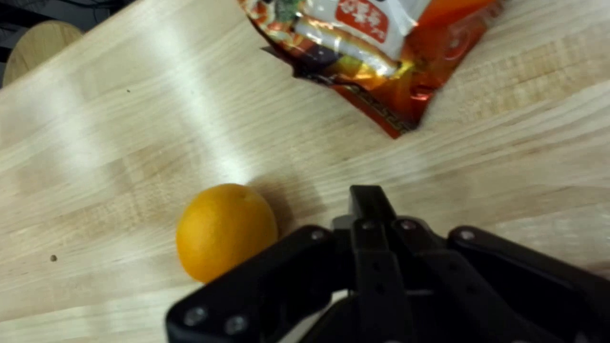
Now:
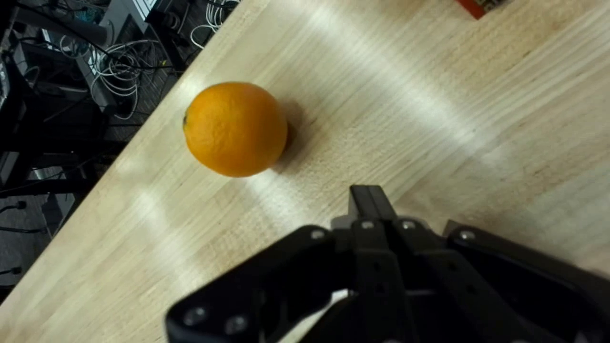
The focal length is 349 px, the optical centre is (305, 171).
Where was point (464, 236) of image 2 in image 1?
on the gripper
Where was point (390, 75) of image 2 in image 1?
[255, 131]
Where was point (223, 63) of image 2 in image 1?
[117, 49]
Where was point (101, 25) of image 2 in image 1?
out of view
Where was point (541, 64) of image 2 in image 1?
[351, 173]
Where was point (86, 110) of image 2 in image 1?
out of view
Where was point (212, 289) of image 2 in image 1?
on the gripper
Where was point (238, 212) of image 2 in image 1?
[112, 193]
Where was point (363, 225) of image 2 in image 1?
on the gripper
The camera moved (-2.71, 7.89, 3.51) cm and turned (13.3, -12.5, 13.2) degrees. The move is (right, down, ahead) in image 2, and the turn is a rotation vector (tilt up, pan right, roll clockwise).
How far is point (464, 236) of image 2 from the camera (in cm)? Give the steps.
Match in image 1: it moves with the camera, so can't triangulate
Depth by eye ≈ 11.8 cm
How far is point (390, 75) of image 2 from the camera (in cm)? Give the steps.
Match in image 1: (255, 131)
Lens distortion: small
With the camera's turn undone = (255, 131) rotated by (-13.3, 12.5, -13.2) degrees = (333, 216)
Parallax in y = 216 - 75 = 141 px
Pixels from centre = 216 - 171 = 45 px
Depth = (focal length * move down - pixels from centre * move ahead) / parallax = (349 * 7.89 - 45 * 3.51) / 141 = (2753.61 - 157.95) / 141 = 2595.66 / 141 = 18.4 cm
